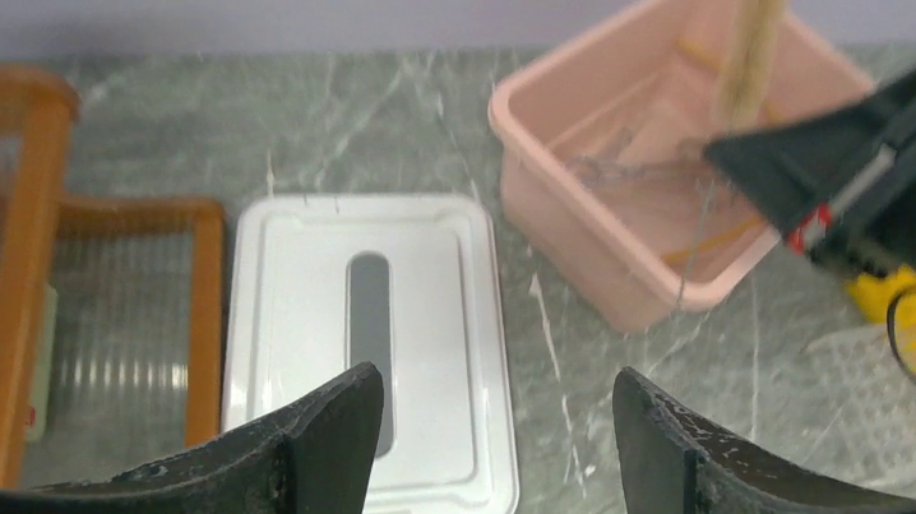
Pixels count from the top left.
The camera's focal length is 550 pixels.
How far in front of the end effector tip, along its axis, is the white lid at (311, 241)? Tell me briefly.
That'd be 10.0 inches.

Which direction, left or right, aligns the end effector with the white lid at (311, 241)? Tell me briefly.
Left, judging by the image.

